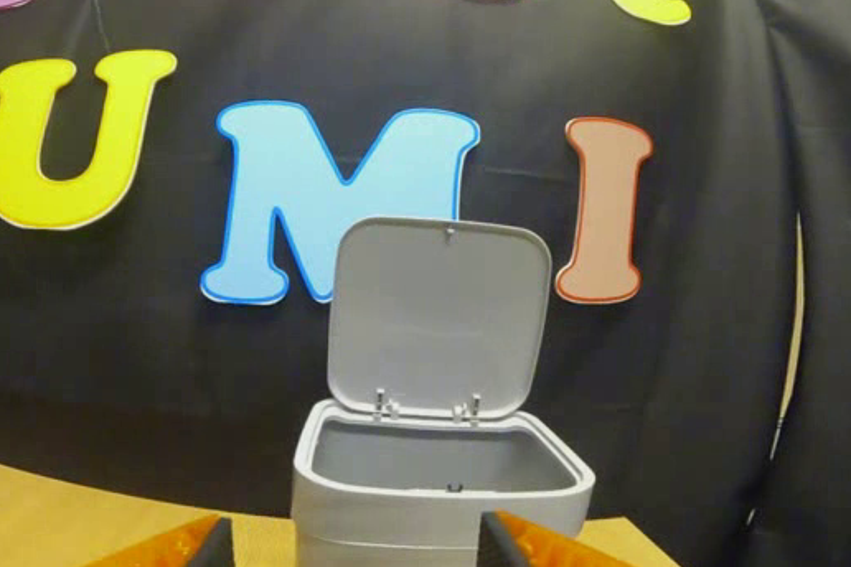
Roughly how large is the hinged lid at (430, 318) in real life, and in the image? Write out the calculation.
Actual size ≈ 18.3 cm
Opposite edges: (330, 311), (541, 327)
Size in pixels = √((541 − 330)² + (327 − 311)²) = 212 px
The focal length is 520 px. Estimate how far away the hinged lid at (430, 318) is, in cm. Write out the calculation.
Distance = focal length × actual size ÷ size in pixels = 520 × 18.3 ÷ 212 = 44.9 cm
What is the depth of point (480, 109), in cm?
63.0
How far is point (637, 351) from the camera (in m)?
0.694
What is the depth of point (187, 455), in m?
0.661
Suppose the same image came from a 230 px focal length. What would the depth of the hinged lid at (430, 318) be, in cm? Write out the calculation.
Distance = focal length × actual size ÷ size in pixels = 230 × 18.3 ÷ 212 = 19.9 cm
